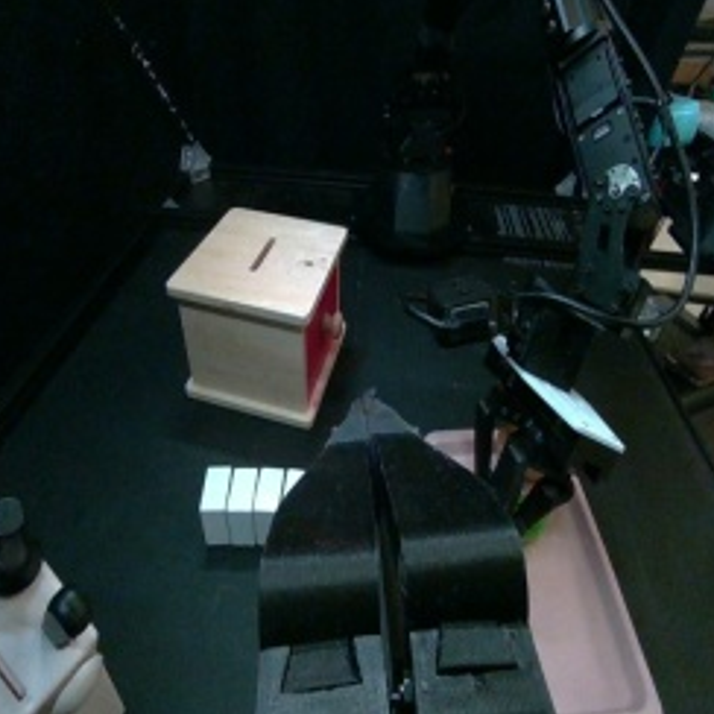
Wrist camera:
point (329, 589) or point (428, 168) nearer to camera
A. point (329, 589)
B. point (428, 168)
A.
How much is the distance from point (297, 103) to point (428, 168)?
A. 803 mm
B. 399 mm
B.
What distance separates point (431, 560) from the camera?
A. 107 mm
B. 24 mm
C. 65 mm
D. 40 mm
C.
